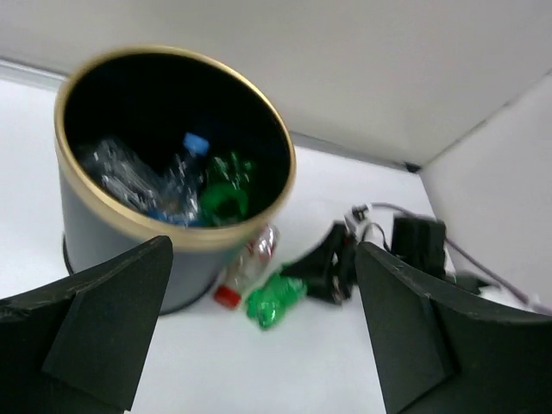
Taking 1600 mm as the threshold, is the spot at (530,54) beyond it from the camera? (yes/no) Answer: no
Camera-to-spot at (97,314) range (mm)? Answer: about 90 mm
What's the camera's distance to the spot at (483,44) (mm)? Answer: about 640 mm
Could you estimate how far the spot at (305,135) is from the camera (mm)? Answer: about 815 mm
